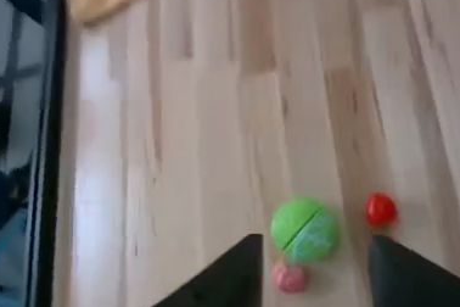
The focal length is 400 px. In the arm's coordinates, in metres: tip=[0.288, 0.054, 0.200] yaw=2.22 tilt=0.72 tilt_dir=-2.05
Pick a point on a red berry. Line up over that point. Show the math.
Red berry: at (381, 208)
Going straight down, the gripper lands at: (398, 285)
Error right in the picture ≈ -0.007 m
Error up in the picture ≈ 0.055 m
Picture right, in the arm's axes = (cos(yaw), sin(yaw)) = (cos(2.22), sin(2.22)) = (-0.605, 0.797)
Picture up, in the arm's axes = (-sin(yaw), cos(yaw)) = (-0.797, -0.605)
Move = error right * picture right + error up * picture up = -0.007 * (-0.605, 0.797) + 0.055 * (-0.797, -0.605) = (-0.040, -0.039) m
Target = tip + move = (0.288, 0.054) + (-0.040, -0.039) = (0.248, 0.015) m
Distance to move = sqrt((-0.040)^2 + (-0.039)^2) = 0.056 m
Lined up before moving (within 0.02 m)? 0.056 >= 0.02, so no
